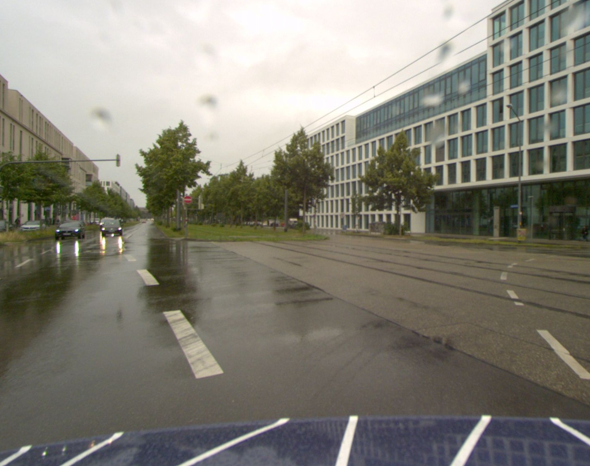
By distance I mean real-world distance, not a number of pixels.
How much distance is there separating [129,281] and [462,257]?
1238 cm

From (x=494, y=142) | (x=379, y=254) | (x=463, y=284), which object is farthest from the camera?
(x=494, y=142)

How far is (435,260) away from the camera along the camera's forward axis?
14577mm

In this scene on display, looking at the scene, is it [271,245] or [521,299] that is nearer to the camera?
[521,299]

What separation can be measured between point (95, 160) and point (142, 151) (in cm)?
1393

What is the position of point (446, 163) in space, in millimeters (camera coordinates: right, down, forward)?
(21664, -9797, 52408)

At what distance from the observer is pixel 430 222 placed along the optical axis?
200 ft

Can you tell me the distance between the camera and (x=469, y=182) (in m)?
48.0

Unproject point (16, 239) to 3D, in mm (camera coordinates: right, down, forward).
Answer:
(-19330, 384, 31449)

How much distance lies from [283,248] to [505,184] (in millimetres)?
34531

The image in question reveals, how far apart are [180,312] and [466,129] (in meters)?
51.4

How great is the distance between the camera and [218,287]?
952 centimetres

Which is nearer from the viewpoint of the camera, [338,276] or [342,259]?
[338,276]

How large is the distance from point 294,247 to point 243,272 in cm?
959

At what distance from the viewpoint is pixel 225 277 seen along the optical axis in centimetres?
1108

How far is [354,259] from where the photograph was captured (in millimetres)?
14564

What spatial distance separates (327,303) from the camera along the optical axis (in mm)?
7387

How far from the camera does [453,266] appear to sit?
12.6 metres

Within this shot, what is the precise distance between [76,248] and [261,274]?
96.6 ft

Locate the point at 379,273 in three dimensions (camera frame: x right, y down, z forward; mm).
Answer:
(2476, 1136, 10914)

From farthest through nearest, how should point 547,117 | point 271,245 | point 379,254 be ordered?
point 547,117, point 271,245, point 379,254

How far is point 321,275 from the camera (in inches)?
425

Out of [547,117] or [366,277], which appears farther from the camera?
[547,117]
